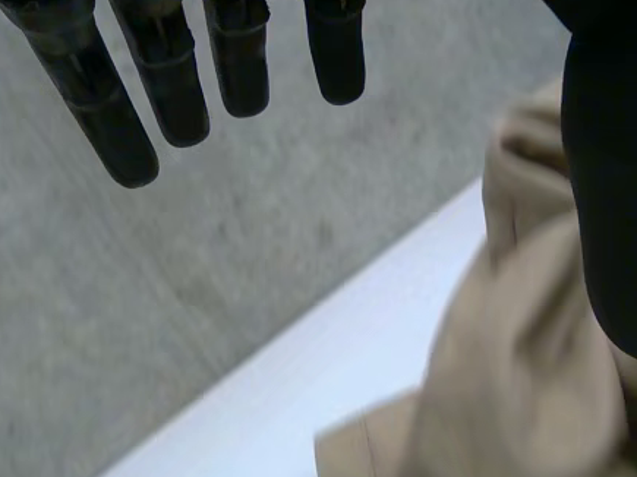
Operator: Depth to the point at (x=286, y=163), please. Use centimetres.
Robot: 74.0 cm
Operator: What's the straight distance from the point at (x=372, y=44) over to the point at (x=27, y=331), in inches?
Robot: 22.0 in
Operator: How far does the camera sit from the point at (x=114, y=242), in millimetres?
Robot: 649 mm
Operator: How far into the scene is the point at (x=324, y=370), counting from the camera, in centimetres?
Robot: 55.9 cm
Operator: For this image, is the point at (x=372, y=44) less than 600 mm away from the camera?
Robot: nope
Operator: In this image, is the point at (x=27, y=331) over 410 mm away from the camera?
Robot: yep
